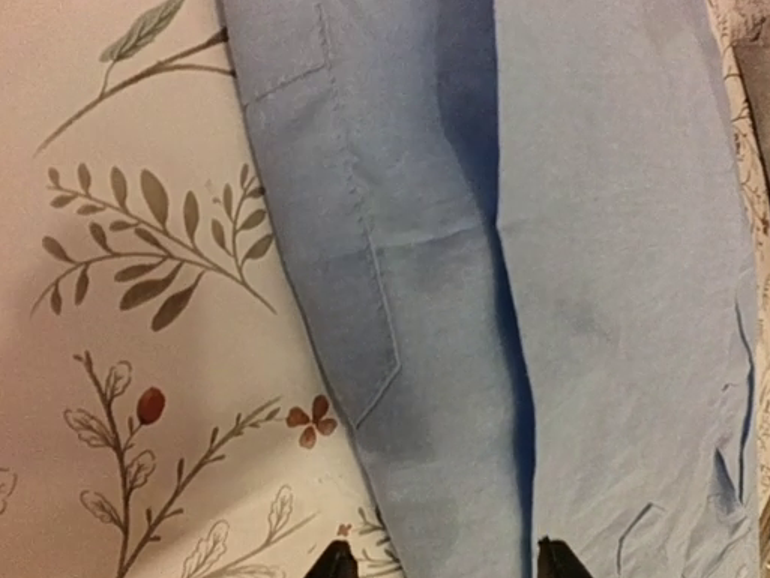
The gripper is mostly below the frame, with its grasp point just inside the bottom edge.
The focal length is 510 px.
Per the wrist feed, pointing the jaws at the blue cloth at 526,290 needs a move up.
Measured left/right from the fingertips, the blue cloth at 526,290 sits 2 cm right.
